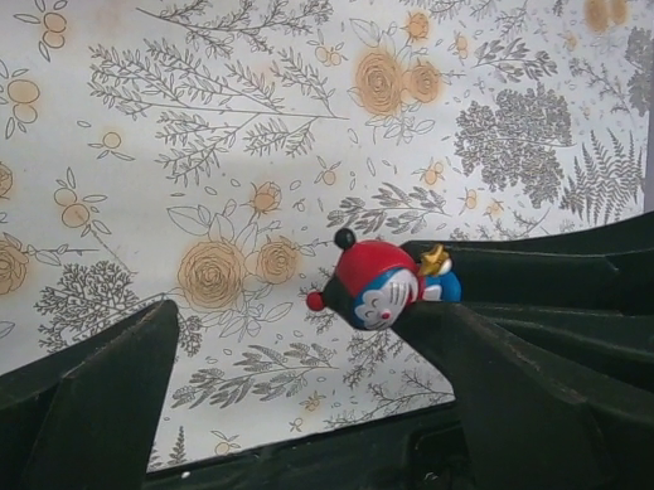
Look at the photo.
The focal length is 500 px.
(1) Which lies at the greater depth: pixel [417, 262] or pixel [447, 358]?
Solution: Pixel [417, 262], by depth.
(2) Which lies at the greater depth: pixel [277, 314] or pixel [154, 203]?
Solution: Pixel [277, 314], by depth.
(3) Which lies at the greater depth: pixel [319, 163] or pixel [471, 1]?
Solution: Pixel [471, 1], by depth.
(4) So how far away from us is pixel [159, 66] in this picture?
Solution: About 257mm.
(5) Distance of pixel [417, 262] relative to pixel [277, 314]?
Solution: Approximately 152mm.
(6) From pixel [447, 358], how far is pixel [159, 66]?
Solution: It comes to 209mm.
